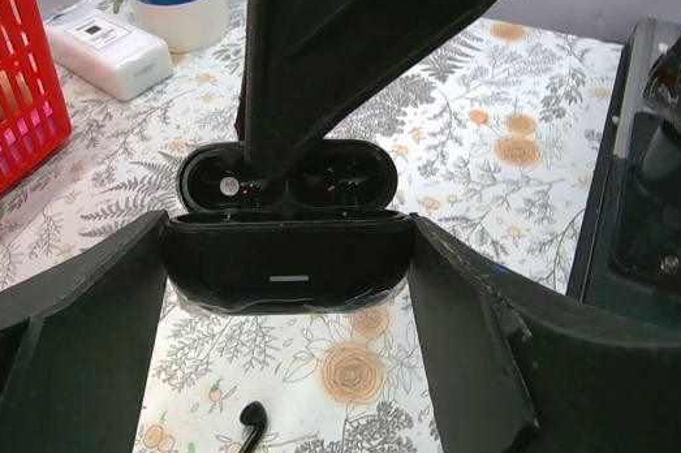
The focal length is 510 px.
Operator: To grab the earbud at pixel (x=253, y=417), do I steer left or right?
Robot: left
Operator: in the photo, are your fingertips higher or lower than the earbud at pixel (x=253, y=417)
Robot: higher
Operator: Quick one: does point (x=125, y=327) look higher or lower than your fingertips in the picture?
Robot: lower
